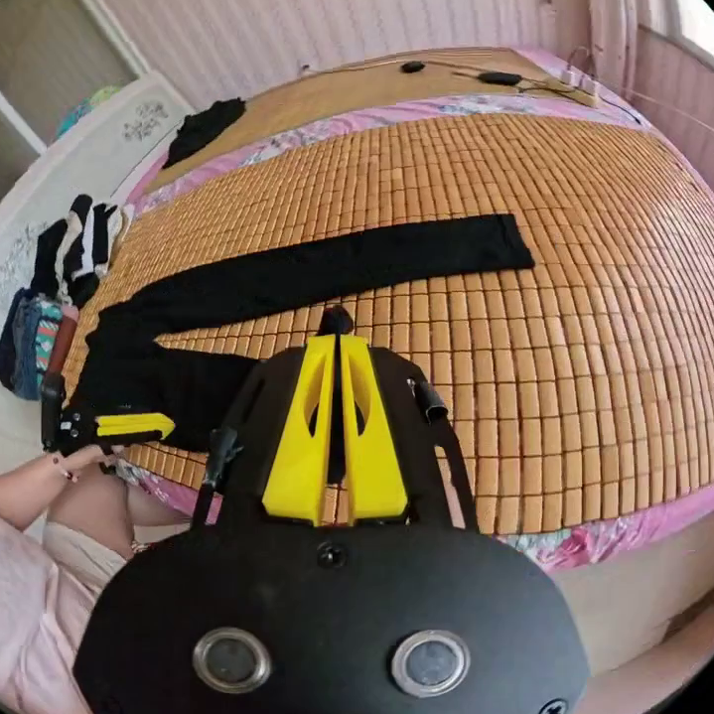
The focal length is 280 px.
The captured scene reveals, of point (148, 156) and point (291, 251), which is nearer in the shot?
point (291, 251)

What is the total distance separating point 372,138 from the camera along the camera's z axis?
0.585 m

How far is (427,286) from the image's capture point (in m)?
0.382

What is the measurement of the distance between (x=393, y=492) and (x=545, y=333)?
1.133 ft

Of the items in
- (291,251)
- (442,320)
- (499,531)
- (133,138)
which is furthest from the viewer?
(133,138)

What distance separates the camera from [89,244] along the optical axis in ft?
2.157

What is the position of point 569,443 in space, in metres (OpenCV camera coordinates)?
(0.242, 0.101, 0.261)

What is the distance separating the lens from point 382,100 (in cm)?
68.3

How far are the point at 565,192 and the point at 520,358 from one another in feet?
1.177

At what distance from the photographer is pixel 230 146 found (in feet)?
2.798

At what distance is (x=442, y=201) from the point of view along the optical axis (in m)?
0.440

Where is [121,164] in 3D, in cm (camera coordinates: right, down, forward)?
(-120.1, -97.5, 88.8)

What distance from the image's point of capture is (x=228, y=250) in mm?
551

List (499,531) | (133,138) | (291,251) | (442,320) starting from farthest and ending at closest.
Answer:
(133,138)
(291,251)
(442,320)
(499,531)

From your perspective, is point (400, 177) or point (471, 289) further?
point (400, 177)

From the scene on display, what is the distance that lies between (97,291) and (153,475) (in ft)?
2.627

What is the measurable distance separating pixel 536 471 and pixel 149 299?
802 millimetres

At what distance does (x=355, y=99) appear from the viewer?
2.415 ft

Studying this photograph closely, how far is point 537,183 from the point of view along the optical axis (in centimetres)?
40.1

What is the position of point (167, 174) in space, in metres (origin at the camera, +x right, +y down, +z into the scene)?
(-0.916, -0.881, 0.978)

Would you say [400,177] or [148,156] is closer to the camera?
[400,177]

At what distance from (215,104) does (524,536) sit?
2096 millimetres

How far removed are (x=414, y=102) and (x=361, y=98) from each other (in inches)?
8.98
